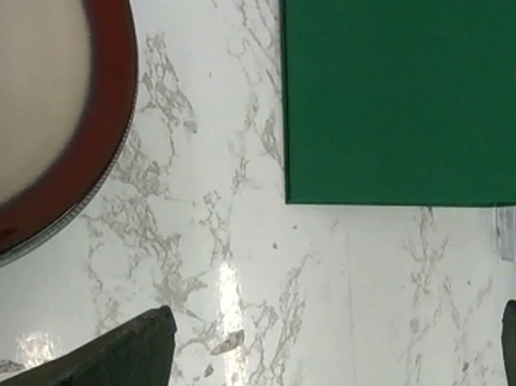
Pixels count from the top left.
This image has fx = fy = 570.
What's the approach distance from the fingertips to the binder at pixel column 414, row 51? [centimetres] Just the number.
32.3

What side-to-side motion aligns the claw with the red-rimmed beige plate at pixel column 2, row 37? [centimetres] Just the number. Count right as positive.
-14.4

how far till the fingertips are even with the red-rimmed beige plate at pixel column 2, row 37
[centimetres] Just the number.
14.4

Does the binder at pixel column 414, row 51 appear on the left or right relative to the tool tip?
right

